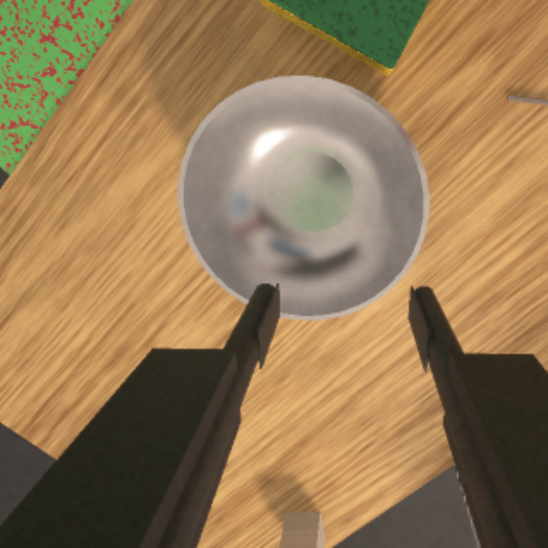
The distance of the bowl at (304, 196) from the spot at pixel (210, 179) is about 2 in.
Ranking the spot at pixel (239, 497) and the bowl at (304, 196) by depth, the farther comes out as the spot at pixel (239, 497).
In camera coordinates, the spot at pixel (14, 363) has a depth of 14 in.
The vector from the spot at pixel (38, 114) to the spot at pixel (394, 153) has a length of 9 in.
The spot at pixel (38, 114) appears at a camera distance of 10 in.
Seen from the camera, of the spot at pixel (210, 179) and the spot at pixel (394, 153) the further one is the spot at pixel (210, 179).
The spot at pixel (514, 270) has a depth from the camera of 8 in.
